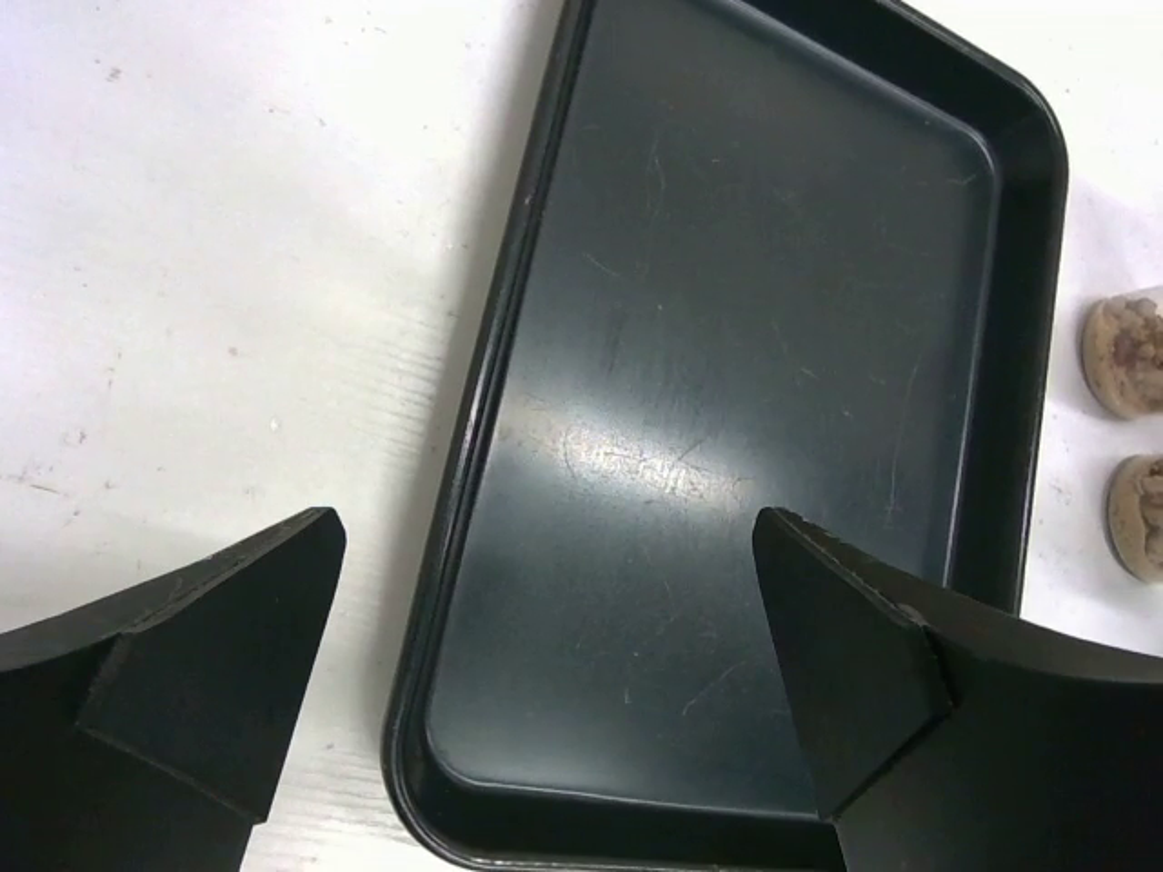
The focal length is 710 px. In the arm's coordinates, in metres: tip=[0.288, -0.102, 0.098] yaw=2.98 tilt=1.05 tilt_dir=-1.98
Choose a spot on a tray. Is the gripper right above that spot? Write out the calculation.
Tray: pixel (764, 366)
Spot straight below the gripper: (464, 527)
Error right in the image ≈ 0.123 m
Error up in the image ≈ 0.063 m
Image right, in the arm's axes = (cos(yaw), sin(yaw)) = (cos(2.98), sin(2.98)) = (-0.987, 0.161)
Image up, in the arm's axes = (-sin(yaw), cos(yaw)) = (-0.161, -0.987)
Move = error right * image right + error up * image up = 0.123 * (-0.987, 0.161) + 0.063 * (-0.161, -0.987) = (-0.132, -0.042) m
Goal = tip + move = (0.288, -0.102) + (-0.132, -0.042) = (0.156, -0.144) m
Distance to move = sqrt((-0.132)^2 + (-0.042)^2) = 0.139 m
Lined up (within 0.02 m)? 0.139 >= 0.02, so no
